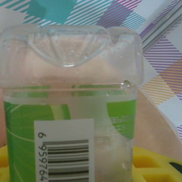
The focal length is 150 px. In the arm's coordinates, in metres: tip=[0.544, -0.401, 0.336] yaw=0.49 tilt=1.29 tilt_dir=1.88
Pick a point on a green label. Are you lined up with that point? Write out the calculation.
Green label: at (69, 113)
Spot straight below the gripper: (70, 147)
Offset right in the image ≈ -0.027 m
Offset up in the image ≈ -0.010 m (measured parallel to the ground, though from here the point appears above the landing spot)
Image right, in the arm's axes = (cos(yaw), sin(yaw)) = (cos(0.49), sin(0.49)) = (0.882, 0.471)
Image up, in the arm's axes = (-sin(yaw), cos(yaw)) = (-0.471, 0.882)
Move = offset right × image right + offset up × image up = -0.027 × (0.882, 0.471) + (-0.010) × (-0.471, 0.882) = (-0.019, -0.022) m
New position = tip + move = (0.544, -0.401) + (-0.019, -0.022) = (0.525, -0.423) m
Length of the move = √((-0.019)² + (-0.022)²) = 0.029 m
Lined up (within 0.02 m)? 0.029 ≥ 0.02, so no
